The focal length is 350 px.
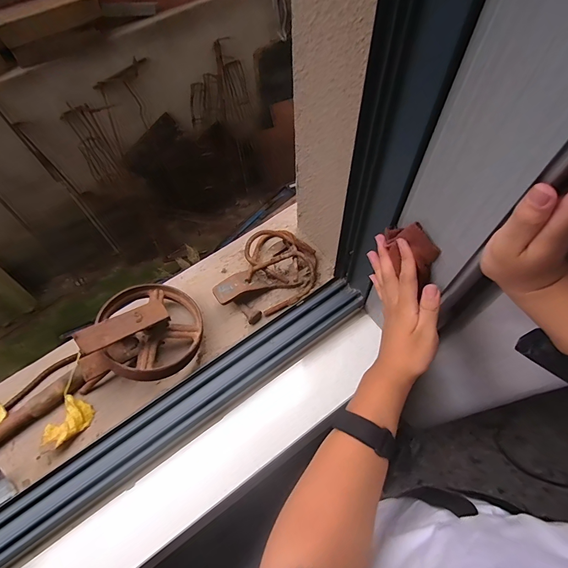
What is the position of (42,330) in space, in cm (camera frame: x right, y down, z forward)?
(-138.6, 26.7, 201.0)

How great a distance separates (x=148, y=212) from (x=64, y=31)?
966mm

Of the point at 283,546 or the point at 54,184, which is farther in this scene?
the point at 54,184

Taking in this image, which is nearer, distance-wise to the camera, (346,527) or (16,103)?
(346,527)

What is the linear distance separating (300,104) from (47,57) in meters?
1.675

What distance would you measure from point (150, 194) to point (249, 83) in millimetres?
898

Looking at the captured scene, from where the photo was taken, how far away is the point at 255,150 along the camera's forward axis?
2362 millimetres

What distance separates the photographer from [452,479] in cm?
127.5

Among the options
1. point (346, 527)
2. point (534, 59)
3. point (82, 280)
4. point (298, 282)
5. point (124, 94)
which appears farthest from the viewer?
point (82, 280)

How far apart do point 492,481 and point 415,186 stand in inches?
53.72

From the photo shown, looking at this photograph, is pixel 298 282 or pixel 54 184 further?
pixel 54 184

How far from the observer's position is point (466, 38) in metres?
0.235

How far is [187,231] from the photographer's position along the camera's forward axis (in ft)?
7.941

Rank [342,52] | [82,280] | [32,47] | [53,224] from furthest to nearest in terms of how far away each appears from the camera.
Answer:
[82,280] > [53,224] > [32,47] > [342,52]

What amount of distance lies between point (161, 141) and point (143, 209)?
1.427ft

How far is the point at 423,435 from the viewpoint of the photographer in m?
1.359

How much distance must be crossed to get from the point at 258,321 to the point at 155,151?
175.0cm

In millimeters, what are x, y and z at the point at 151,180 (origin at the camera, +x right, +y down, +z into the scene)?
(-811, -633, 2135)

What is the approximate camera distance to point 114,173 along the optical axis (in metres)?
1.931

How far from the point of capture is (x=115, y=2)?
5.140 feet

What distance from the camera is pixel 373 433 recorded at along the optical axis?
372 mm

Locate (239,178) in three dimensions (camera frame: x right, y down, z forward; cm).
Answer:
(-31.0, -73.3, 242.0)

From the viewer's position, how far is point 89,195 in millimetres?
2016
